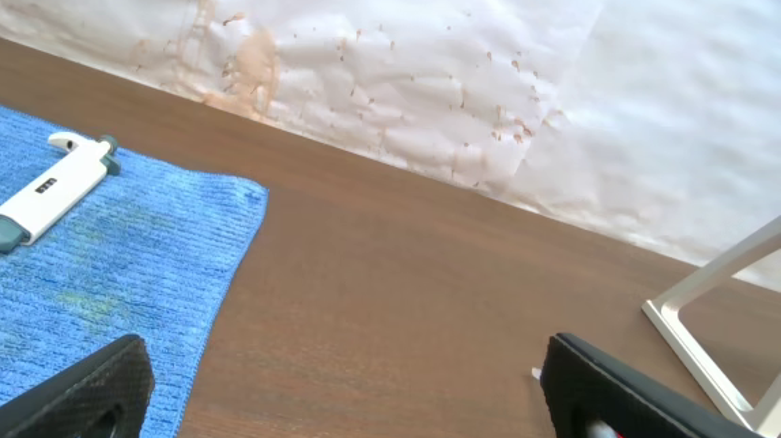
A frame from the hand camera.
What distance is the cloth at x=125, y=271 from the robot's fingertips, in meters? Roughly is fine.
About 0.26 m

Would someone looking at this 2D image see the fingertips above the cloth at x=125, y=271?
No

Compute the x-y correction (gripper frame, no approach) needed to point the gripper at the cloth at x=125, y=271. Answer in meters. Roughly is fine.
0.16 m left / 0.11 m down

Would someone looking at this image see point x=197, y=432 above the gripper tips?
No

